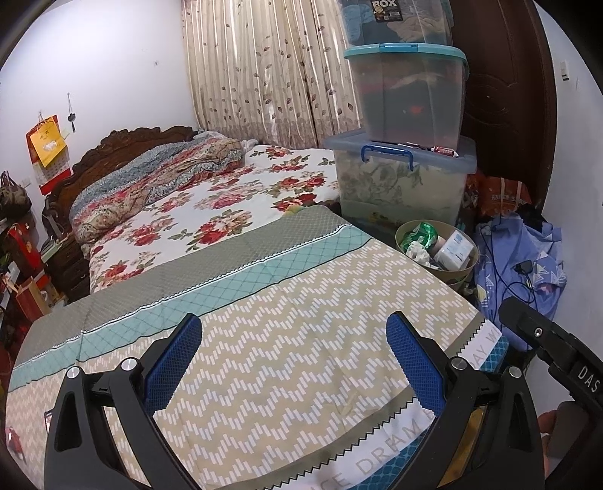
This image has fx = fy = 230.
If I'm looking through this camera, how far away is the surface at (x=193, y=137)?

Depth: 209.0 centimetres.

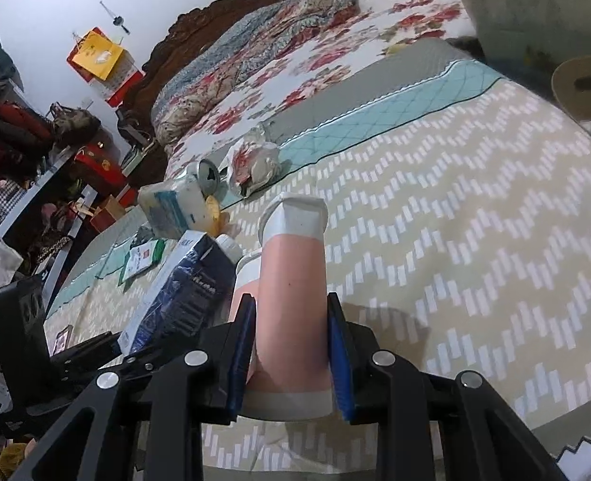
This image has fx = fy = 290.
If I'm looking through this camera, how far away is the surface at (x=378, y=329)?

Depth: 15.8 centimetres.

